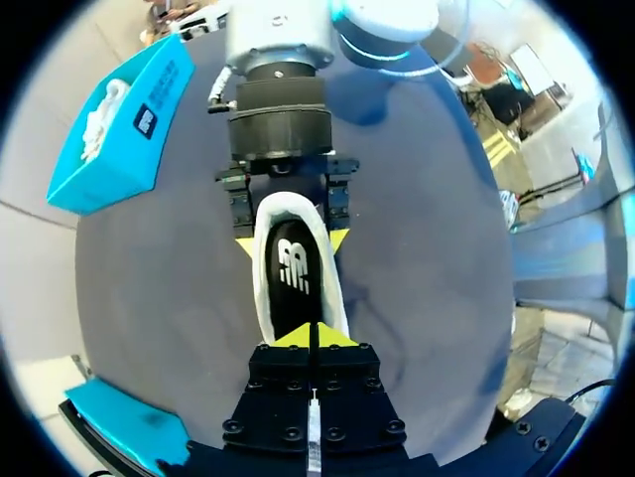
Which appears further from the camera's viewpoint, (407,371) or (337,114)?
(337,114)

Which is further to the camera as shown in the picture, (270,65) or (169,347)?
(169,347)

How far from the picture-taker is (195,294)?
0.25 metres

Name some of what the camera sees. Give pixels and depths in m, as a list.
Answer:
- black insole (293, 279): 0.214 m

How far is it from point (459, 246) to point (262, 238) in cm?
28.5

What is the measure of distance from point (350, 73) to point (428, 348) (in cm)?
51.5

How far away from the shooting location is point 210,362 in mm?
239

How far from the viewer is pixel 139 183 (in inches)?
9.56

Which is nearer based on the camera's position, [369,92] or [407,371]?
[407,371]

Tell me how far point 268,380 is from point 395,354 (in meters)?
0.24

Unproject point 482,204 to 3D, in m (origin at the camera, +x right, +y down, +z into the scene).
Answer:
(0.299, -0.070, 0.283)

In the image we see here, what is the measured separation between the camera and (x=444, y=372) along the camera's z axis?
9.45 inches

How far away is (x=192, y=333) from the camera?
24.5cm

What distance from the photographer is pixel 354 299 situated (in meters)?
0.26

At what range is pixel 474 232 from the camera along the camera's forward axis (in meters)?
0.27

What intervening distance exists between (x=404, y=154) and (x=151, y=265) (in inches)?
17.31

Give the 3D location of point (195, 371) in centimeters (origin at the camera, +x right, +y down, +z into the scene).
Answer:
(-18.0, 19.2, 23.6)

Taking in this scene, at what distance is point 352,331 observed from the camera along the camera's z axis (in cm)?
25.1
